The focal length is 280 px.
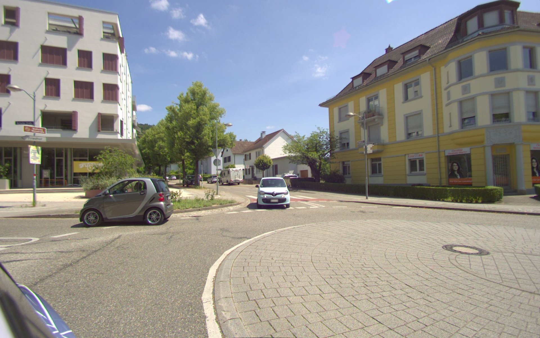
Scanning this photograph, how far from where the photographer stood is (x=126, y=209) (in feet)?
29.0

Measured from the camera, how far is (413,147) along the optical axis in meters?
24.9

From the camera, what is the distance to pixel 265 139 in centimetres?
5959

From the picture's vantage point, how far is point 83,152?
28.7m

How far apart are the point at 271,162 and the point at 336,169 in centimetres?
1406

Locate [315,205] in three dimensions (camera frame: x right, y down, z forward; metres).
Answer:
(2.81, 2.05, 15.93)

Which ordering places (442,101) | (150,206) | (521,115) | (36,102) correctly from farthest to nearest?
(36,102) > (442,101) > (521,115) > (150,206)

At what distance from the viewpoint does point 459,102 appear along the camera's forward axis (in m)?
21.0

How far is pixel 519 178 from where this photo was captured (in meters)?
18.8

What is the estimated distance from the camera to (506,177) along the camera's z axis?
19.7m

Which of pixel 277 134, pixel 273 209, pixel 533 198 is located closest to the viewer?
pixel 273 209

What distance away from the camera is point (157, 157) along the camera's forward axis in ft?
214

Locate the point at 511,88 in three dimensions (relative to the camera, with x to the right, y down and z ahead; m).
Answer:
(16.42, -5.13, 18.73)

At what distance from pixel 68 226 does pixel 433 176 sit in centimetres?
2482

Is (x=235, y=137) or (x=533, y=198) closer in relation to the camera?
(x=533, y=198)

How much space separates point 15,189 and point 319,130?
93.6ft

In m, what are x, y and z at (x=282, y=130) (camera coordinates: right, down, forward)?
(3.20, -7.19, 55.15)

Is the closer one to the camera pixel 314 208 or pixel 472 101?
pixel 314 208

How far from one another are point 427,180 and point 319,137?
11563 millimetres

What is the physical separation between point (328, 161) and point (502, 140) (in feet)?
49.0

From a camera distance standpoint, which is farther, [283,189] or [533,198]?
[533,198]

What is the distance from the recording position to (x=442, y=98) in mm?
22648

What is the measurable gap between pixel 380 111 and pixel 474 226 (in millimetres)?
21952
